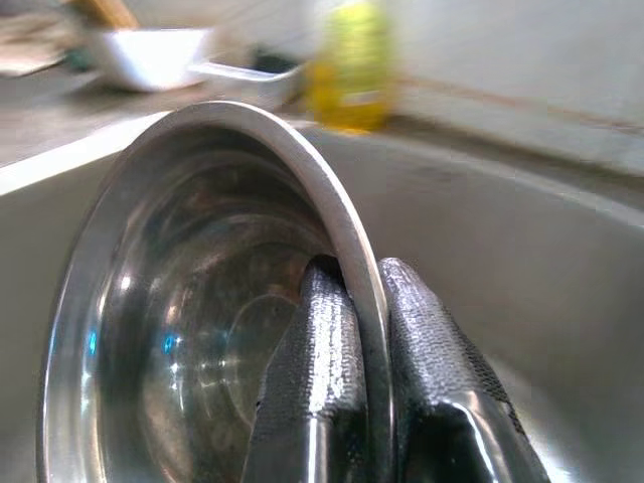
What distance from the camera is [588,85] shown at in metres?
0.316

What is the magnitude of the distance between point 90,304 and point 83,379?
0.029 meters

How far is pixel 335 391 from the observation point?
0.058 meters

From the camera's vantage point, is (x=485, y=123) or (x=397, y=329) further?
(x=485, y=123)

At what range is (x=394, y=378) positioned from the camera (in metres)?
0.067

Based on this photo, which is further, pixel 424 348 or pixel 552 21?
pixel 552 21

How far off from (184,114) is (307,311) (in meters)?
0.079

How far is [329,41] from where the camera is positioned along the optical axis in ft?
1.050

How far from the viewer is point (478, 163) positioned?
0.333 meters

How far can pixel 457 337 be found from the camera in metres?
0.066

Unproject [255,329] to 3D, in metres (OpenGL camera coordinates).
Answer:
(-0.026, -0.036, -0.156)

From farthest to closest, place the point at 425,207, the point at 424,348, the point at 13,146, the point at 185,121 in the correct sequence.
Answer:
the point at 425,207
the point at 13,146
the point at 185,121
the point at 424,348

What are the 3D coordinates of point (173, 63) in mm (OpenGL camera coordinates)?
(-140, 161, -380)

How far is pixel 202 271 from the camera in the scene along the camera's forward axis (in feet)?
0.540

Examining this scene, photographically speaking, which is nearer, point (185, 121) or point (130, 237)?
point (185, 121)

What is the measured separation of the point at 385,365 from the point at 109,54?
40.6cm

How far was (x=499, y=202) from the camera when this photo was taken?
327 mm

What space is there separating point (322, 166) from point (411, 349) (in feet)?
0.133

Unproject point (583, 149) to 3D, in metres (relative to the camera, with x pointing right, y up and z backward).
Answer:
(0.217, 0.072, -0.340)

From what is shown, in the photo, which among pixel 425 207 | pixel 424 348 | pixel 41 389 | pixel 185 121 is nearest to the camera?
pixel 424 348

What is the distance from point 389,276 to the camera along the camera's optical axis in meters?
0.081

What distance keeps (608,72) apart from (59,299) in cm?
38.0

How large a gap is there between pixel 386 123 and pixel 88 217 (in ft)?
0.955
